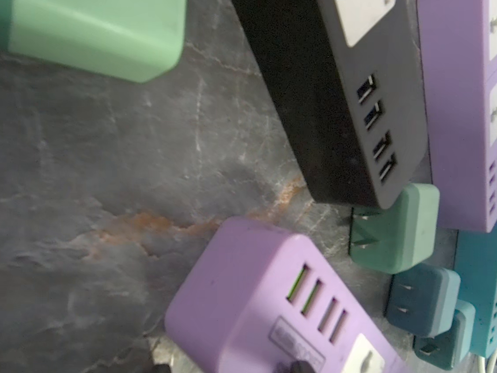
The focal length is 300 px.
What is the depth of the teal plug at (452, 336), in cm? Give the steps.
Real span ≈ 5.0 cm
Edges: (425, 361), (474, 317)
Span in pixels = √((474 − 425)² + (361 − 317)²) = 66 px
Depth = focal length × real span ÷ span in pixels = 300 × 5.0 ÷ 66 = 22.7 cm
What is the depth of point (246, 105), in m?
0.111
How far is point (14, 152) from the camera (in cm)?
7.2
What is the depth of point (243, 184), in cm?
11.5
